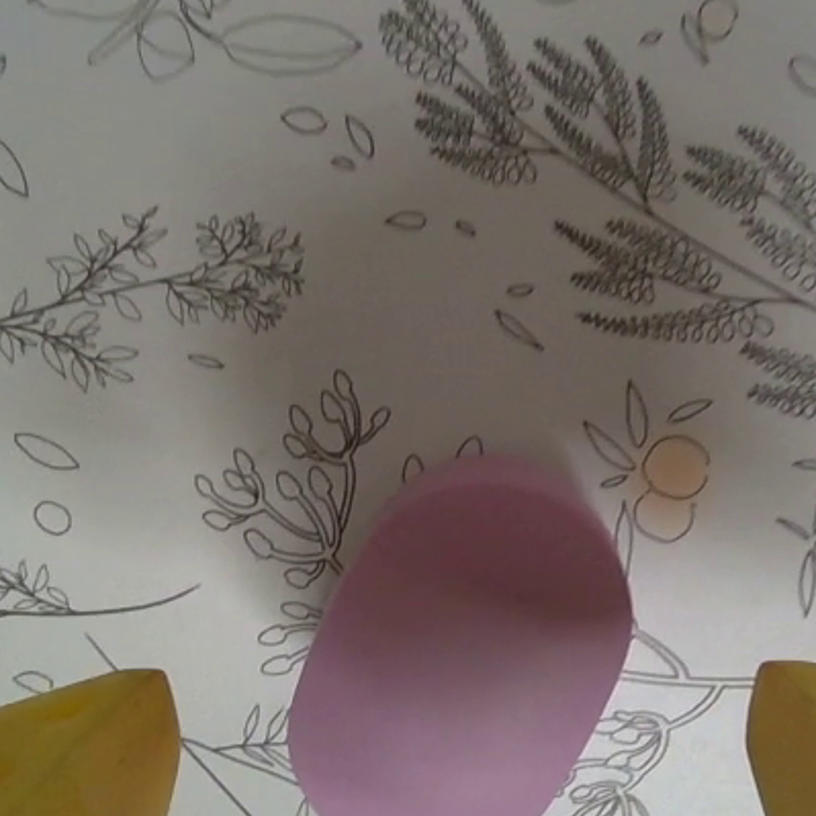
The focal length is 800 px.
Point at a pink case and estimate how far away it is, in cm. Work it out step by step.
Pixel: (461, 686)
Edges: (332, 597), (594, 728)
Span in pixels = √((594 - 332)² + (728 - 597)²) = 293 px
Real span ≈ 4.0 cm
Depth = focal length · real span / span in pixels = 800 · 4.0 / 293 = 10.9 cm
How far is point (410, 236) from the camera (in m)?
0.123
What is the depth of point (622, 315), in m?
0.123
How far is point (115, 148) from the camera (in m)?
0.123
